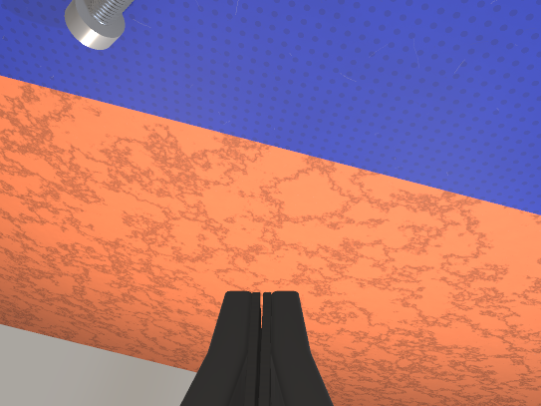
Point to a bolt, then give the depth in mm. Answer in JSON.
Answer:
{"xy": [103, 11], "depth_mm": 322}

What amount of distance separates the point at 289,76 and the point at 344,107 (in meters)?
0.054

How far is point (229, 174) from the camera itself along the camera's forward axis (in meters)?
1.768

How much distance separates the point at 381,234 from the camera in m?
1.883

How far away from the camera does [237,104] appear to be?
1.320 feet

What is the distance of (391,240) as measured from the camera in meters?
1.903

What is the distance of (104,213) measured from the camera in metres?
2.230

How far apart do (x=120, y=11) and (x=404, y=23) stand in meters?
0.202

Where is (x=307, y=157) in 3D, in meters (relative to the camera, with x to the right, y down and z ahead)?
(0.133, -0.164, 1.597)

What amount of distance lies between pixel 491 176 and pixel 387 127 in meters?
0.112

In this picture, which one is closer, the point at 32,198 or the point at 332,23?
the point at 332,23

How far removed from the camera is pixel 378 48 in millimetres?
330

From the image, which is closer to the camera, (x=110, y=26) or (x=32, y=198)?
(x=110, y=26)

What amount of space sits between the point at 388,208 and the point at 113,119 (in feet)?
3.593

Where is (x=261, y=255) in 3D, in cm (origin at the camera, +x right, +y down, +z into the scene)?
(-4.5, 26.8, 224.2)

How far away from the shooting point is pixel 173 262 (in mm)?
2513

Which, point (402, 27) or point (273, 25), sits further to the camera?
point (273, 25)

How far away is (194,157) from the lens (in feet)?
5.673
